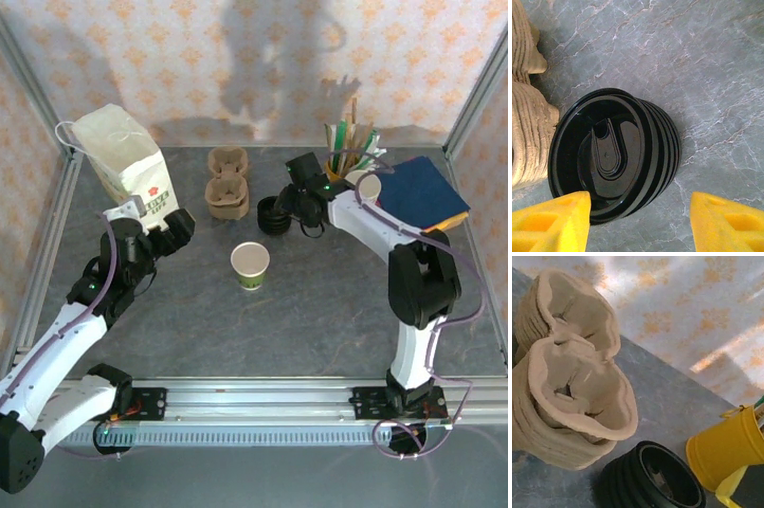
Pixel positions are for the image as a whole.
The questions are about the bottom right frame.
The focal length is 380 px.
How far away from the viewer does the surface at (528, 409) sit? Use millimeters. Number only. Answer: 294
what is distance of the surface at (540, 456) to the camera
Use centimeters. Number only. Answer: 31.8
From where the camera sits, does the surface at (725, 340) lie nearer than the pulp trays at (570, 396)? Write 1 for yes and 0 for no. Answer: 0
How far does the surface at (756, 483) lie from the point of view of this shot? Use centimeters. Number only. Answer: 31.6
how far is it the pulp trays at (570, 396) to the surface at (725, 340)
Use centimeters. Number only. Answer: 40.2
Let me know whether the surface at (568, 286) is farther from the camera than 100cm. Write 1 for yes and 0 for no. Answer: 0
